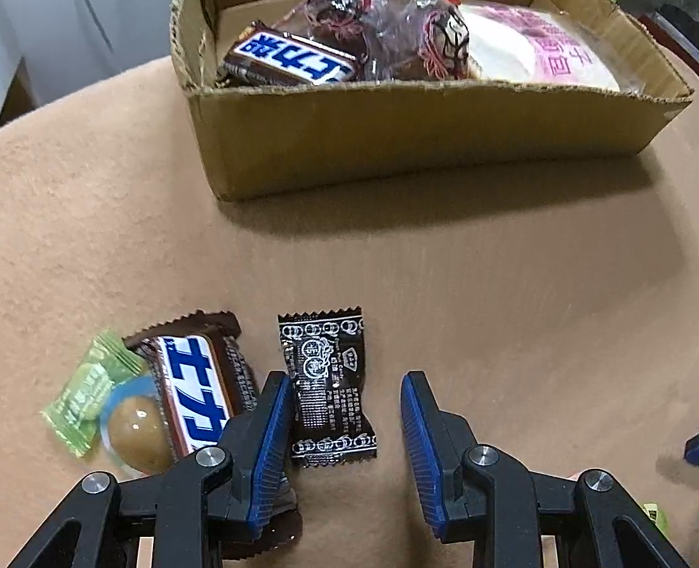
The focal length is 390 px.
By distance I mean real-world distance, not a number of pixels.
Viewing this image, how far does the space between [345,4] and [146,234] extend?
13.4cm

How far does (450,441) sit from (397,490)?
46 millimetres

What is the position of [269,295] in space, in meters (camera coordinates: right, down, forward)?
(-0.029, 0.004, 0.139)

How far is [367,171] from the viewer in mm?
150

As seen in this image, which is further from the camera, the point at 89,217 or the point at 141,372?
the point at 89,217

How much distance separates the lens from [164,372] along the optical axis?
0.101 metres

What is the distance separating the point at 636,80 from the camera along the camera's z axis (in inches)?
6.37

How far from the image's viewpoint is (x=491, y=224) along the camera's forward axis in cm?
15.9

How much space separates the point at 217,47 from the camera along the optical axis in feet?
0.593

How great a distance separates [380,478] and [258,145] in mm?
116

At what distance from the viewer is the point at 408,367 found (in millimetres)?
134

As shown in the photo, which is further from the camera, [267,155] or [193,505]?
[267,155]

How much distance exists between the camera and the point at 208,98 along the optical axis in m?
0.095

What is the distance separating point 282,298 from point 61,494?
0.118m

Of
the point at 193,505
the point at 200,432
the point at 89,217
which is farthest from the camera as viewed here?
the point at 89,217

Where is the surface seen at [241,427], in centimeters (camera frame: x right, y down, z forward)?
(-2.7, 3.6, 9.1)

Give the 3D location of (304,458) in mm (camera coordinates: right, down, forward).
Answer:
(-14, 56, 116)

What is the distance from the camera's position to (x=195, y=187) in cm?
15.2

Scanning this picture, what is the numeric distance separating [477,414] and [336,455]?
52mm

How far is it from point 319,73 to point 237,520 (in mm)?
154

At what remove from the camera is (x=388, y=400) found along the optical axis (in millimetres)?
129

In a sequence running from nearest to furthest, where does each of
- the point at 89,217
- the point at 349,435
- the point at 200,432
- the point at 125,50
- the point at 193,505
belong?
1. the point at 193,505
2. the point at 200,432
3. the point at 349,435
4. the point at 89,217
5. the point at 125,50

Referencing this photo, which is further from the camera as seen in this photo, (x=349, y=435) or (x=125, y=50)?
(x=125, y=50)
